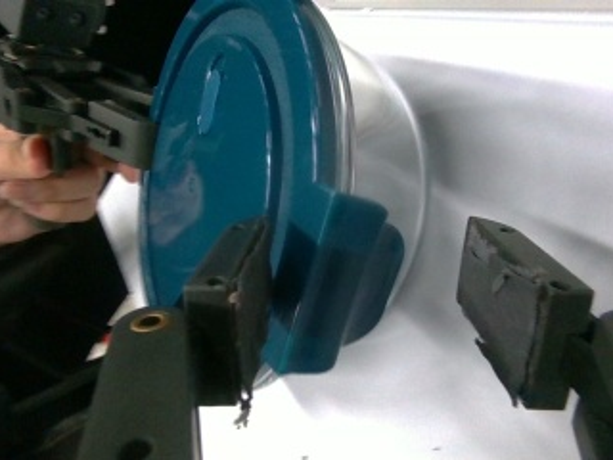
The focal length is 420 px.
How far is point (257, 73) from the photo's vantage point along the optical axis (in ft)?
0.49

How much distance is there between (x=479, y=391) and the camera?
0.453 feet

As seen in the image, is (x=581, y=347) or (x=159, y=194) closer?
(x=581, y=347)

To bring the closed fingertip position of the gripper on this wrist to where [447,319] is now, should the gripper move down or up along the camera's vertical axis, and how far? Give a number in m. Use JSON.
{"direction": "down", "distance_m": 0.028}

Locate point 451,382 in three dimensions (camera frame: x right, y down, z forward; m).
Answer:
(0.052, 0.054, 0.146)

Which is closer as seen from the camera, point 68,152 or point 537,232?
point 537,232

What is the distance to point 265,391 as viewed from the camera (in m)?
0.20

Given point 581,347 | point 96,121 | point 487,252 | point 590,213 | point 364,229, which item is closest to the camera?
point 581,347

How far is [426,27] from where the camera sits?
0.755 ft

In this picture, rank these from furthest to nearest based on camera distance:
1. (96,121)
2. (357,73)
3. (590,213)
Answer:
(357,73) > (96,121) > (590,213)

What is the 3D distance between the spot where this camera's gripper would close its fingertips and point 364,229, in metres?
0.007

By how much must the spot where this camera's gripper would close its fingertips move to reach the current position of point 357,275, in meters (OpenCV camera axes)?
(0.000, 0.006, 0.003)

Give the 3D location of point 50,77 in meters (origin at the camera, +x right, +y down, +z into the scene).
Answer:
(-0.143, -0.085, 0.238)

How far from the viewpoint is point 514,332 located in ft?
0.25

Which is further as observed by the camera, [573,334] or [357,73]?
[357,73]

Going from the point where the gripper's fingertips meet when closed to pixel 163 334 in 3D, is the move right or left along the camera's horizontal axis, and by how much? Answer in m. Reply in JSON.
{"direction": "left", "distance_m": 0.036}

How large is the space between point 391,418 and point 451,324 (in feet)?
0.14

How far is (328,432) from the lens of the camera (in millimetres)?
172

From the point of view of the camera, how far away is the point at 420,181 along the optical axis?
0.19 m

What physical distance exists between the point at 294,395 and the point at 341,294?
99 millimetres

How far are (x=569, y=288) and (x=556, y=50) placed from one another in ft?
0.48

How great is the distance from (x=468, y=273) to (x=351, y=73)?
198mm

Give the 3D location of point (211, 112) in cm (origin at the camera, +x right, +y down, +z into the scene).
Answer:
(-4.0, -5.0, 17.7)

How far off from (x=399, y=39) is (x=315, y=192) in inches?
6.77

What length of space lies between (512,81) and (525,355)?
0.481 ft

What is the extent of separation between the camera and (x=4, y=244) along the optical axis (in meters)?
0.33

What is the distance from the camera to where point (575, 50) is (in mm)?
162
